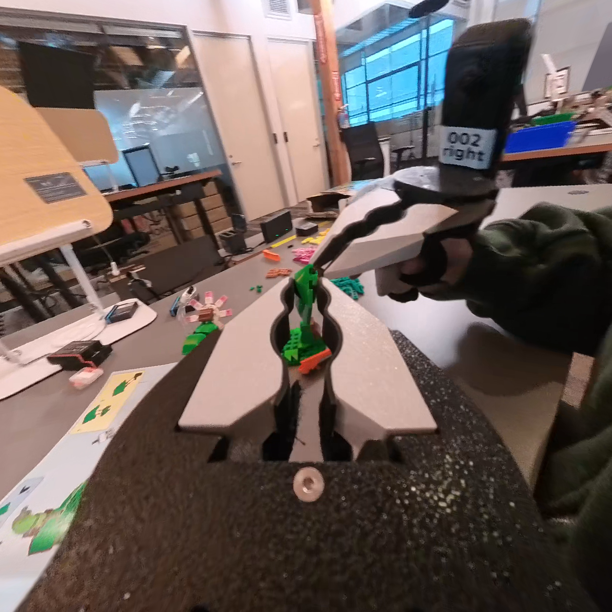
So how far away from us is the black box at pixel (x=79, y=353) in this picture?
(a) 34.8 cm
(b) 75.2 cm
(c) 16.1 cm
a
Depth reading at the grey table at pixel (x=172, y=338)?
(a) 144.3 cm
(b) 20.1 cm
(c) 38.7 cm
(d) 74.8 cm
c
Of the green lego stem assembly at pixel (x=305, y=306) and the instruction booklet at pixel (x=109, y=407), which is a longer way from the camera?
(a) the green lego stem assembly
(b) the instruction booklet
b
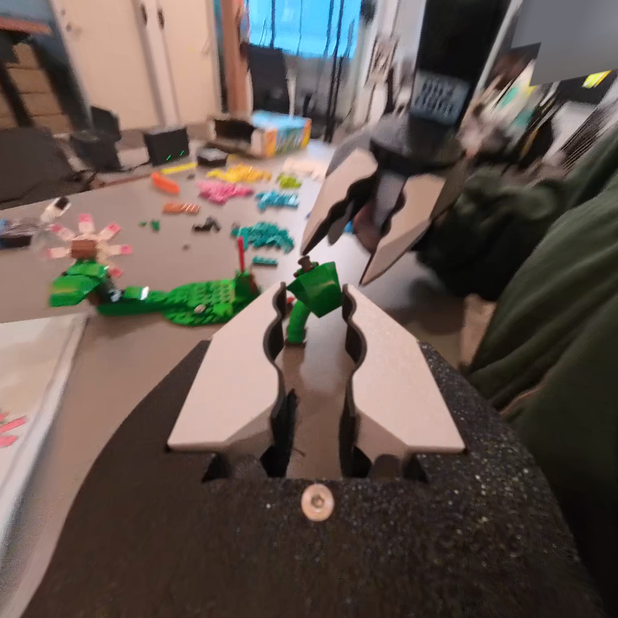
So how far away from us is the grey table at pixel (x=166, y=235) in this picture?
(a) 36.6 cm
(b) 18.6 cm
a
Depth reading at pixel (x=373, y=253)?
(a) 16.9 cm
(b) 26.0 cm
a
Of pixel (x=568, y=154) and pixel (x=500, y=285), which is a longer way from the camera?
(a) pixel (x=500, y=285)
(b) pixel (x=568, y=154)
b
